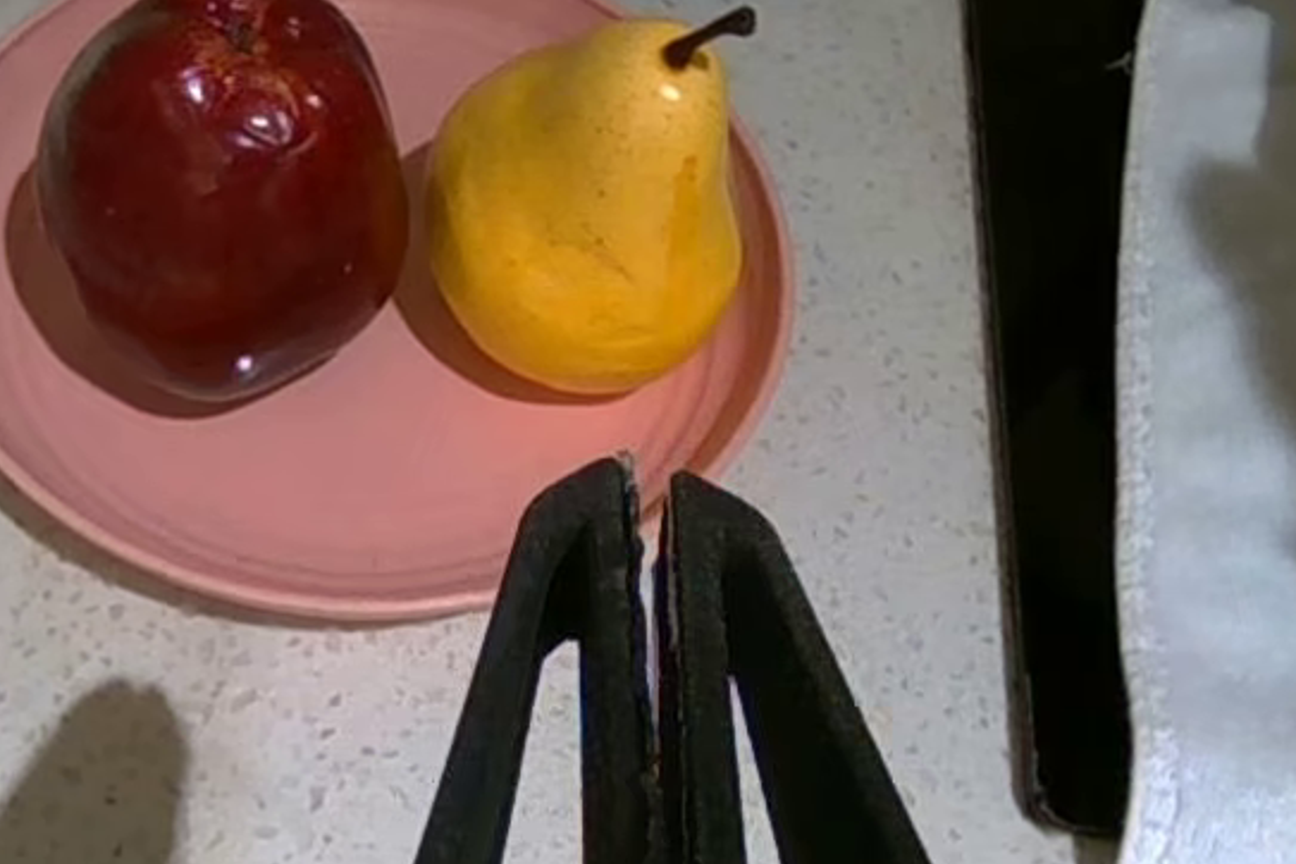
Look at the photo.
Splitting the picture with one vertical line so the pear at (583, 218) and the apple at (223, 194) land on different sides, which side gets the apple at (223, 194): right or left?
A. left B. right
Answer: A.
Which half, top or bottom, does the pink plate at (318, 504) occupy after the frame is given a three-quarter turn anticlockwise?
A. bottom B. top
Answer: B.
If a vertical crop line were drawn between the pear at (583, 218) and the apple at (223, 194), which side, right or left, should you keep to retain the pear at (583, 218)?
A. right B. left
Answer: A.
